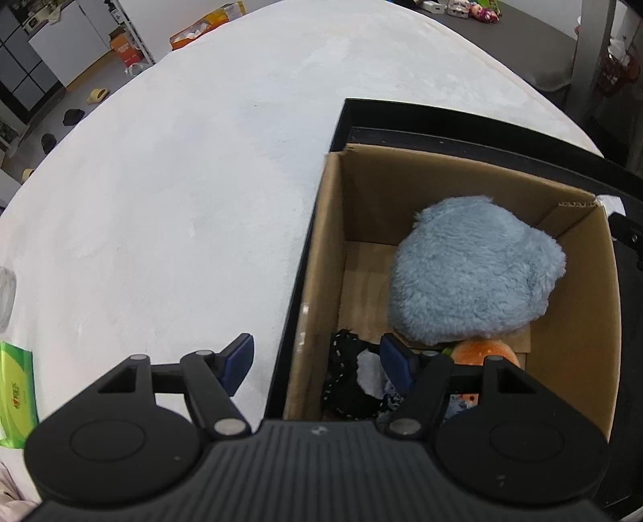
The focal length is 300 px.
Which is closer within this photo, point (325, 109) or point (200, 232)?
point (200, 232)

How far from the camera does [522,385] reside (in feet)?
0.230

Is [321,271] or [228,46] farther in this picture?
[228,46]

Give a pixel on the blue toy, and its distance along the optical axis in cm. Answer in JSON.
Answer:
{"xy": [474, 272], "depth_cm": 11.7}

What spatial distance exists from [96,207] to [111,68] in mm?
2016

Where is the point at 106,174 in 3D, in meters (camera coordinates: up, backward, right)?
(0.121, -0.303, -0.271)

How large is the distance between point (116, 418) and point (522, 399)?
4.08 inches

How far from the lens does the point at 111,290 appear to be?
0.241 m

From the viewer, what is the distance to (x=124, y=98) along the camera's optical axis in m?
0.369

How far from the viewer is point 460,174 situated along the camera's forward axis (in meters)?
0.123

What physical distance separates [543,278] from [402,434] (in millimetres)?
103

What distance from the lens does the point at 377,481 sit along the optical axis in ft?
0.142

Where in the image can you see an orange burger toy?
[486,353]

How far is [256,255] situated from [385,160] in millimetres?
132

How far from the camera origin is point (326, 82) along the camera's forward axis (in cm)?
28.8

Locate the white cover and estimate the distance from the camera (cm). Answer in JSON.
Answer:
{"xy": [160, 180], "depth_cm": 27.7}

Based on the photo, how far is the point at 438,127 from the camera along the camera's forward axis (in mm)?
227

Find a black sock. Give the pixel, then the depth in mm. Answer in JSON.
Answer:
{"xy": [346, 381], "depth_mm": 154}

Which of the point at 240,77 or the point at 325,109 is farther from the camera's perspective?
the point at 240,77

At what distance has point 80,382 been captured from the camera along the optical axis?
212 millimetres

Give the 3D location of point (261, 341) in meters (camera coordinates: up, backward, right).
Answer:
(-0.051, -0.203, -0.038)
